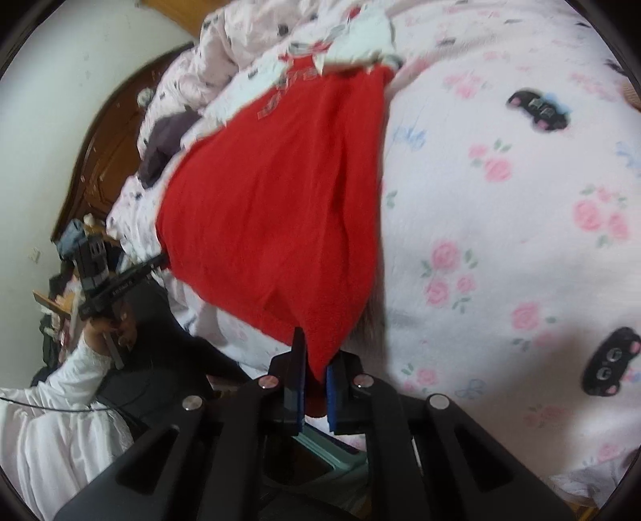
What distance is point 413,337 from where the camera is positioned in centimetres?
10.1

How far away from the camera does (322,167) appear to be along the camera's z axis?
0.407 feet

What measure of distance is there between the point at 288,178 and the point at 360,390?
0.404ft

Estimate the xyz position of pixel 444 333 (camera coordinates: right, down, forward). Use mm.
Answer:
(54, 26, 90)

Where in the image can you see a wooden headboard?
[104, 160]

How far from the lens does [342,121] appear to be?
0.14 meters

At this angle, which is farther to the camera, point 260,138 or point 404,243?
point 260,138

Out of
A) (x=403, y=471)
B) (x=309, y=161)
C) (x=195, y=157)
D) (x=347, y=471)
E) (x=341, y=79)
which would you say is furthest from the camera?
(x=347, y=471)

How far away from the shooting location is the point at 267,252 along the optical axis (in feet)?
0.47

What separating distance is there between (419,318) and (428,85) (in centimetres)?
13.2

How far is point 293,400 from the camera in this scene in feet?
0.24

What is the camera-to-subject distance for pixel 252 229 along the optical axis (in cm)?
15.5

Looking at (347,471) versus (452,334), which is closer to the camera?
(452,334)

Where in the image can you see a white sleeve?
(60, 401)

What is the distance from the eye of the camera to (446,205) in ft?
0.28

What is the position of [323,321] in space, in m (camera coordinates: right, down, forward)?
(0.004, 0.021, 0.099)

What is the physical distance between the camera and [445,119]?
9.1cm

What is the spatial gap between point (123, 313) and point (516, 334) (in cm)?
43.5

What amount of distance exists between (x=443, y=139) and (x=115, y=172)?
1733 millimetres
